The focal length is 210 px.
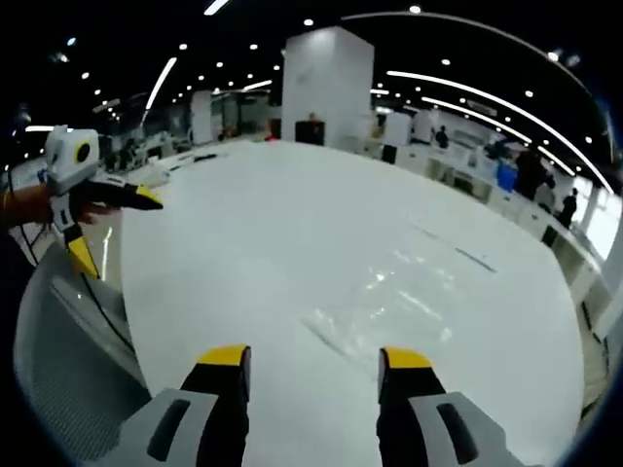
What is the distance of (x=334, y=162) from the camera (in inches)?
35.18

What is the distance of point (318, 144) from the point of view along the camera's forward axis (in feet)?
7.62

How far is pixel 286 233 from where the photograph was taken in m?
0.40

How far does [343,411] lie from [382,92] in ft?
19.59

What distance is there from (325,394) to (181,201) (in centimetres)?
58.8

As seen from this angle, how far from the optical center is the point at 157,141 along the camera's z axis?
323.9 cm

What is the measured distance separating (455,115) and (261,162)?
17.698ft

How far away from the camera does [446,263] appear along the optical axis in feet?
1.15

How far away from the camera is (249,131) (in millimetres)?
4430

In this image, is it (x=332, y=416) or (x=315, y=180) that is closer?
(x=332, y=416)

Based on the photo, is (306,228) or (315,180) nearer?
(306,228)

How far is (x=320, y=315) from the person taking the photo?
0.826ft

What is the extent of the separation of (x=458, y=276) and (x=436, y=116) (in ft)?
17.74

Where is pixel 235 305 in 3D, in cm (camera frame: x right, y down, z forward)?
(-10.2, 7.6, 25.3)

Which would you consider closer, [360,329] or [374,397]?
[374,397]

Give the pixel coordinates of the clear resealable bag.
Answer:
(389,316)

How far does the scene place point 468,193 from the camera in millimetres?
3079

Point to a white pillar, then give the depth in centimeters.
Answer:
[326, 88], 199.4 centimeters

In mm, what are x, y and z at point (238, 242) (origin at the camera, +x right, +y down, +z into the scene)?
(-137, -11, 364)
